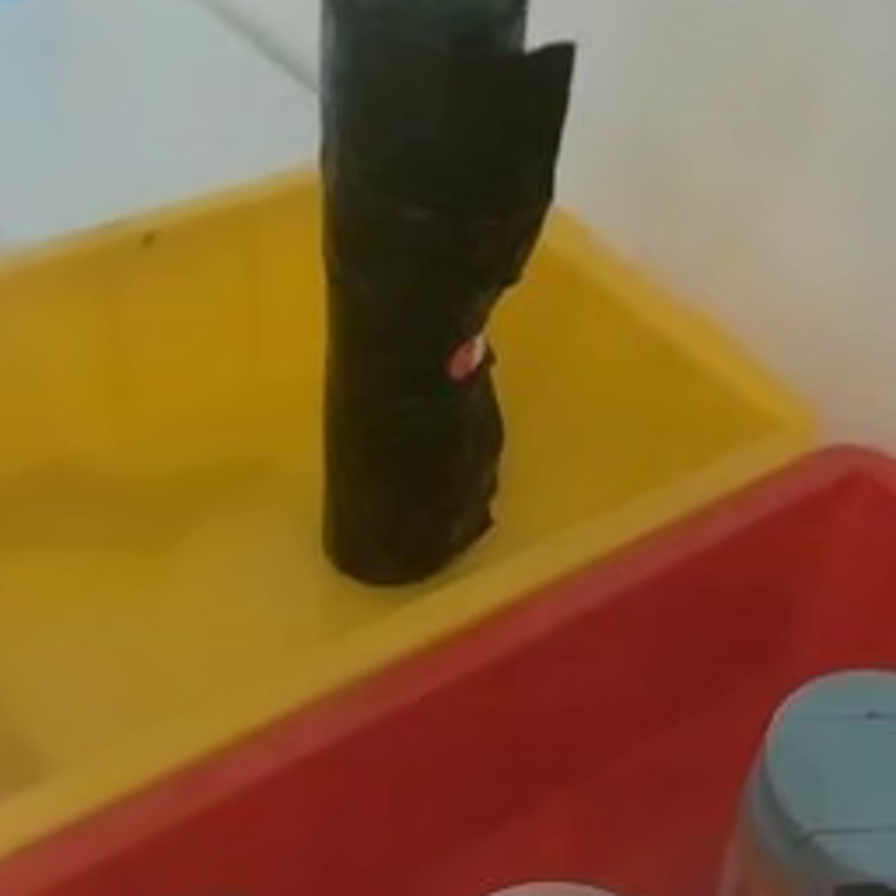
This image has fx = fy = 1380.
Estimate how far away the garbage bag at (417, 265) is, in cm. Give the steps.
Real span ≈ 4.5 cm
Endpoints: (328, 264), (527, 268)
Span in the image = √((527 − 328)² + (268 − 264)²) = 199 px
Distance from the camera = focal length × real span ÷ span in the image = 1380 × 4.5 ÷ 199 = 31.2 cm
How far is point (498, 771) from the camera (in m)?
0.317
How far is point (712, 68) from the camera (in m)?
0.417
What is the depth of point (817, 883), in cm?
24.8
